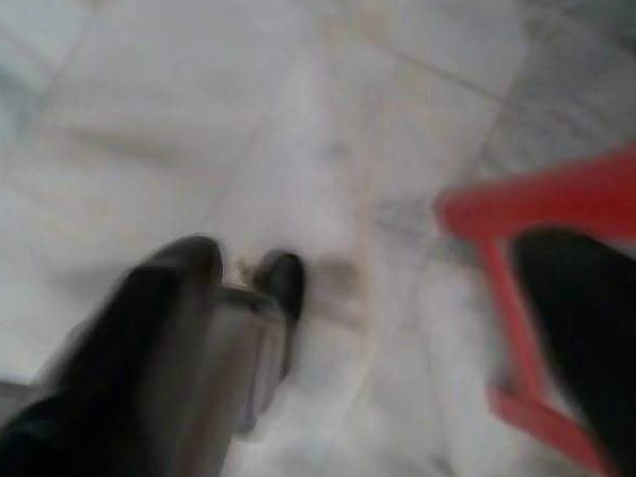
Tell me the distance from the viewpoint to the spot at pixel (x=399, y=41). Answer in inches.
It's about 24.8 in away.
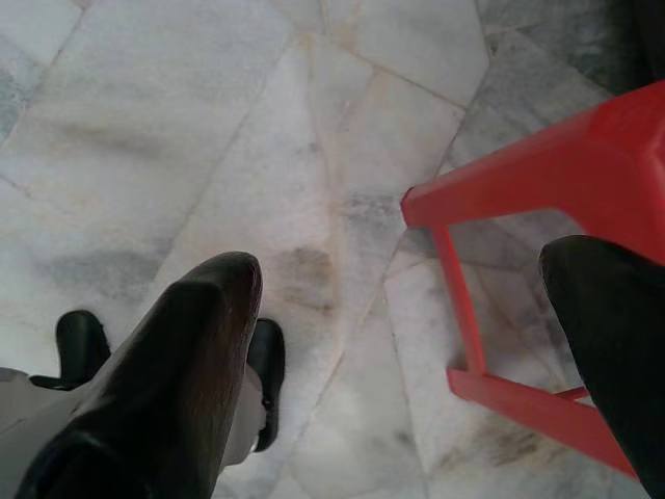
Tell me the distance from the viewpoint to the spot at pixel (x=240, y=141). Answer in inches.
It's about 26.8 in away.
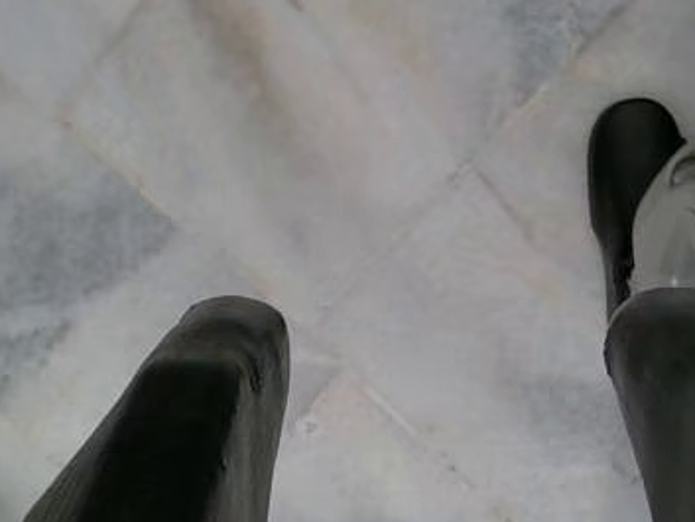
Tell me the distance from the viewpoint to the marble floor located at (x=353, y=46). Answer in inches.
It's about 24.4 in away.
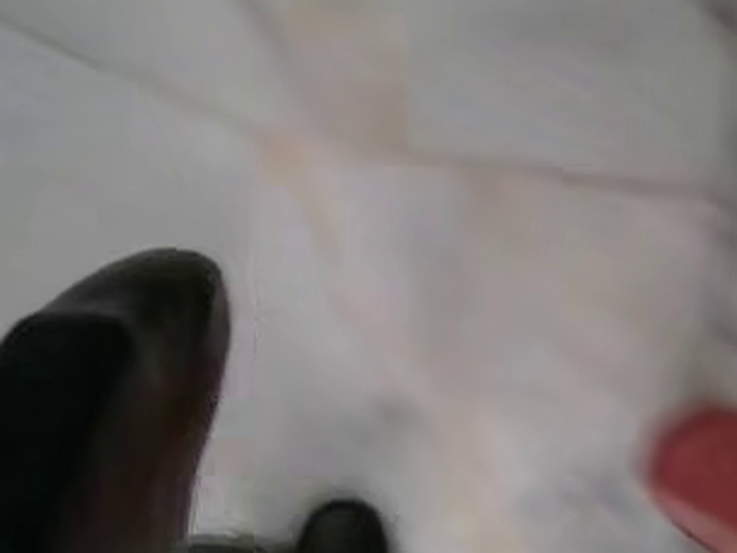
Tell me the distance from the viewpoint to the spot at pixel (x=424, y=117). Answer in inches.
It's about 25.7 in away.
